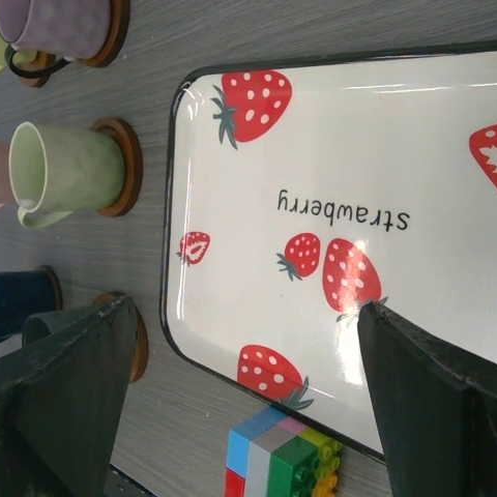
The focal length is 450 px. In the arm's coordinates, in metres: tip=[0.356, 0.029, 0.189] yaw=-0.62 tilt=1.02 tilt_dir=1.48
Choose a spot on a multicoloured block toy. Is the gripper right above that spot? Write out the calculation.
Multicoloured block toy: at (284, 460)
Going straight down, the gripper lands at: (426, 271)
Gap right in the picture ≈ -0.076 m
Gap up in the picture ≈ -0.128 m
Picture right, in the arm's axes = (cos(yaw), sin(yaw)) = (cos(-0.62), sin(-0.62)) = (0.814, -0.581)
Picture up, in the arm's axes = (-sin(yaw), cos(yaw)) = (0.581, 0.814)
Move = gap right × picture right + gap up × picture up = -0.076 × (0.814, -0.581) + (-0.128) × (0.581, 0.814) = (-0.136, -0.060) m
Target = tip + move = (0.356, 0.029) + (-0.136, -0.060) = (0.220, -0.031) m
Distance to move = √((-0.136)² + (-0.060)²) = 0.149 m
Lined up (within 0.02 m)? 0.149 ≥ 0.02, so no
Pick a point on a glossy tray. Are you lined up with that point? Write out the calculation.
Glossy tray: at (442, 180)
Going straight down, the gripper lands at: (426, 271)
Gap right in the picture ≈ 0.010 m
Gap up in the picture ≈ 0.056 m
Picture right, in the arm's axes = (cos(yaw), sin(yaw)) = (cos(-0.62), sin(-0.62)) = (0.814, -0.581)
Picture up, in the arm's axes = (-sin(yaw), cos(yaw)) = (0.581, 0.814)
Move = gap right × picture right + gap up × picture up = 0.010 × (0.814, -0.581) + 0.056 × (0.581, 0.814) = (0.041, 0.040) m
Target = tip + move = (0.356, 0.029) + (0.041, 0.040) = (0.397, 0.069) m
Distance to move = √(0.041² + 0.040²) = 0.057 m
Lined up (within 0.02 m)? 0.057 ≥ 0.02, so no
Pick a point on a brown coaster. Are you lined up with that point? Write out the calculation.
Brown coaster: at (113, 126)
Going straight down, the gripper lands at: (426, 271)
Gap right in the picture ≈ -0.332 m
Gap up in the picture ≈ 0.139 m
Picture right, in the arm's axes = (cos(yaw), sin(yaw)) = (cos(-0.62), sin(-0.62)) = (0.814, -0.581)
Picture up, in the arm's axes = (-sin(yaw), cos(yaw)) = (0.581, 0.814)
Move = gap right × picture right + gap up × picture up = -0.332 × (0.814, -0.581) + 0.139 × (0.581, 0.814) = (-0.189, 0.306) m
Target = tip + move = (0.356, 0.029) + (-0.189, 0.306) = (0.167, 0.335) m
Distance to move = √((-0.189)² + 0.306²) = 0.360 m
Lined up (within 0.02 m)? 0.360 ≥ 0.02, so no
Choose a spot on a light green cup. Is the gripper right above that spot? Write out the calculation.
Light green cup: at (64, 159)
Going straight down, the gripper lands at: (426, 271)
Gap right in the picture ≈ -0.312 m
Gap up in the picture ≈ 0.094 m
Picture right, in the arm's axes = (cos(yaw), sin(yaw)) = (cos(-0.62), sin(-0.62)) = (0.814, -0.581)
Picture up, in the arm's axes = (-sin(yaw), cos(yaw)) = (0.581, 0.814)
Move = gap right × picture right + gap up × picture up = -0.312 × (0.814, -0.581) + 0.094 × (0.581, 0.814) = (-0.199, 0.258) m
Target = tip + move = (0.356, 0.029) + (-0.199, 0.258) = (0.157, 0.287) m
Distance to move = √((-0.199)² + 0.258²) = 0.326 m
Lined up (within 0.02 m)? 0.326 ≥ 0.02, so no
